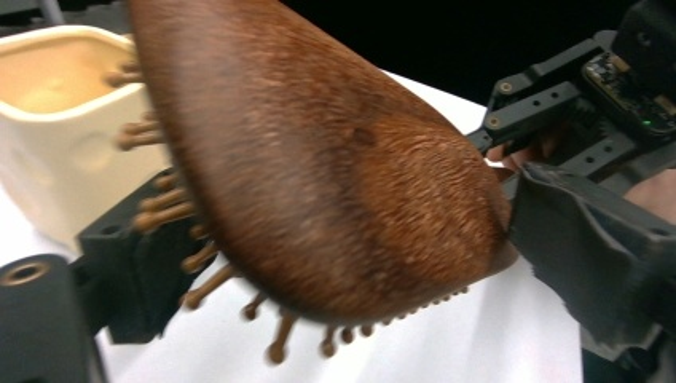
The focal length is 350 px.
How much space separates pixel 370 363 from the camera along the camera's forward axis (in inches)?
7.90

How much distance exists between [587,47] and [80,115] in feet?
0.793

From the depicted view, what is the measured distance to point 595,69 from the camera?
0.540 ft

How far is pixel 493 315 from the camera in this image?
9.30 inches

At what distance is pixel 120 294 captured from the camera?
0.233 feet

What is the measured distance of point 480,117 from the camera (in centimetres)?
42.4

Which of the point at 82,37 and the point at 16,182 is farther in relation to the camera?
the point at 82,37

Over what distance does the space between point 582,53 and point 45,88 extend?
296 millimetres

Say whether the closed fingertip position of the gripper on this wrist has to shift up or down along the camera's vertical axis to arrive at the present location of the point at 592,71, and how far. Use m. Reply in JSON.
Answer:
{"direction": "up", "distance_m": 0.060}

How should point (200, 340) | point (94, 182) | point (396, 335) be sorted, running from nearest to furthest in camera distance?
point (94, 182), point (200, 340), point (396, 335)

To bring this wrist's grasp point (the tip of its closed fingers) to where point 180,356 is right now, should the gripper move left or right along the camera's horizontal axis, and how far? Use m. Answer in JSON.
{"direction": "left", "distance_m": 0.095}

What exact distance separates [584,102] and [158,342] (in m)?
0.255

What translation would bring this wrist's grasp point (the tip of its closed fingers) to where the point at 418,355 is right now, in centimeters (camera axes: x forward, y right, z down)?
(9.7, 3.9, 9.7)

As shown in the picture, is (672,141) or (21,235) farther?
(21,235)

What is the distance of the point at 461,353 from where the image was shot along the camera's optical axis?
21.4 centimetres

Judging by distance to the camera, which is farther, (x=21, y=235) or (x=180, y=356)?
(x=21, y=235)

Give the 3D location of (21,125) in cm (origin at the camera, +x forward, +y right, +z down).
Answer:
(13.9, -12.8, -2.7)

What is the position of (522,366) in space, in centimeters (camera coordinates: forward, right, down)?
(21.4, 11.5, 10.9)

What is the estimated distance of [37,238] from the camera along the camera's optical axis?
0.726 ft

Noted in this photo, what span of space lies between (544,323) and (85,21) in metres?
2.388

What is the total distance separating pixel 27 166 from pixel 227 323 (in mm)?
127

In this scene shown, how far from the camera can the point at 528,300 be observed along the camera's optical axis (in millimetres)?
250

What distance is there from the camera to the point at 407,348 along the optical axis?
0.691ft

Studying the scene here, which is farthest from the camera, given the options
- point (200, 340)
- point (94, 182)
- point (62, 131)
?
point (200, 340)

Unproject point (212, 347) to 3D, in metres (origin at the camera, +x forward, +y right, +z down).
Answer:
(0.192, -0.070, 0.087)

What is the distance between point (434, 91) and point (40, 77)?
398 millimetres

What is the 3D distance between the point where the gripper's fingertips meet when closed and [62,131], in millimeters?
133
